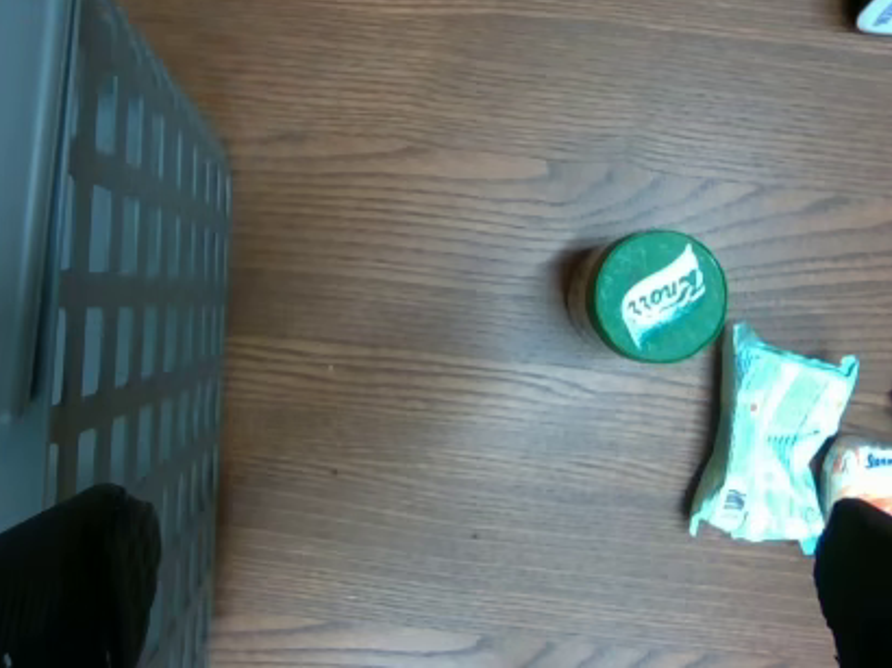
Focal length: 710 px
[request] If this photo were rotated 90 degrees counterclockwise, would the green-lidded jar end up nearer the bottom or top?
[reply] Top.
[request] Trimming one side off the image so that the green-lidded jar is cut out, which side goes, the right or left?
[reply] Right.
